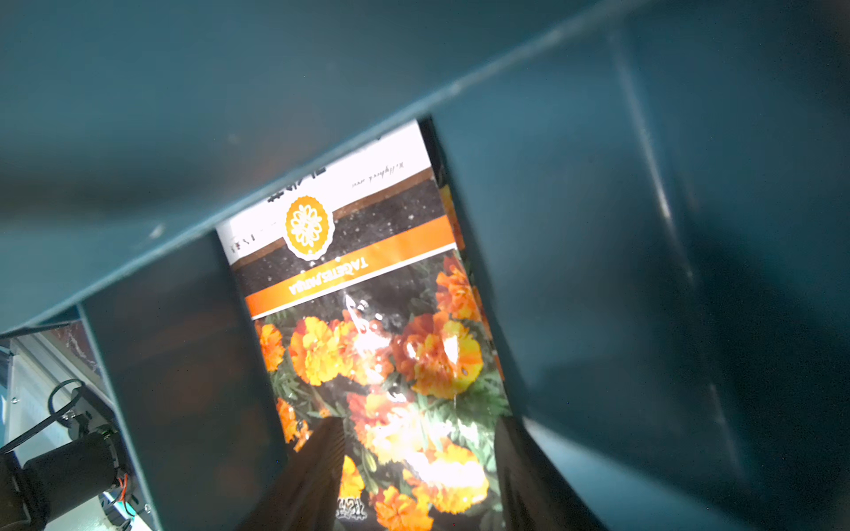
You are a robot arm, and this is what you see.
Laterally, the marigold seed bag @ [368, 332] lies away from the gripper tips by 2.1 cm to the left.
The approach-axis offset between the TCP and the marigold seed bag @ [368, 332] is 3.4 cm.
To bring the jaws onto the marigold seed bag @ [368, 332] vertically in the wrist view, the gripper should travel 0.9 cm up.
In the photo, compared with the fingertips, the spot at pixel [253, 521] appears lower.
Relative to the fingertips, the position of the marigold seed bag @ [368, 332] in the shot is higher.
